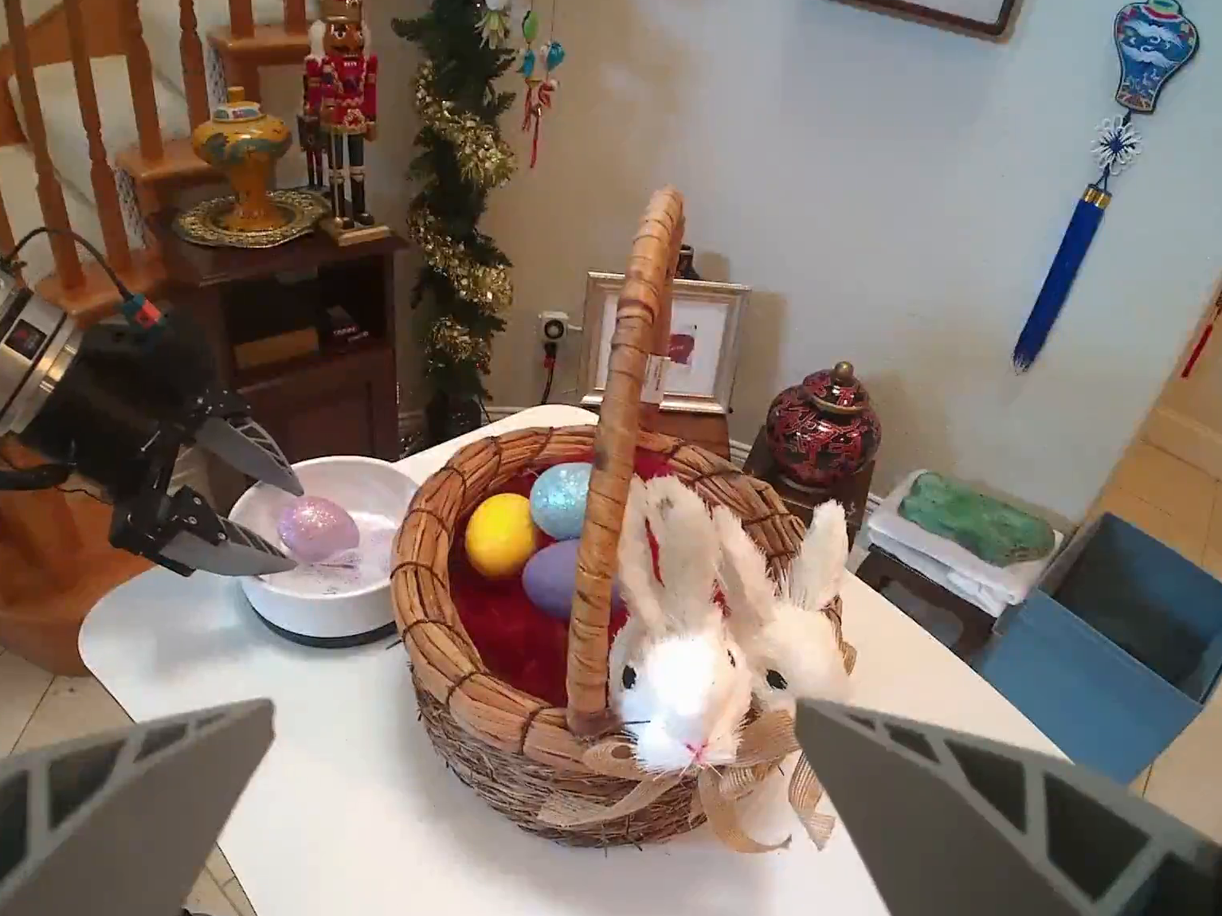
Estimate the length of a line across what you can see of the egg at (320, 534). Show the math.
True span ≈ 4.9 cm
Opposite edges: (294, 498), (339, 560)
Span in pixels = √((339 - 294)² + (560 - 498)²) = 77 px
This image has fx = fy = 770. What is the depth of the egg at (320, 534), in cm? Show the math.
Depth = focal length · true span / span in pixels = 770 · 4.9 / 77 = 49.0 cm
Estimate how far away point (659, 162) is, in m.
1.489
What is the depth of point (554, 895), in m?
0.375
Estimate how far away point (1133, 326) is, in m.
1.211
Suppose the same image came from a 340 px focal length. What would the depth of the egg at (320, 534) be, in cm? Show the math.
Depth = focal length · true span / span in pixels = 340 · 4.9 / 77 = 21.6 cm
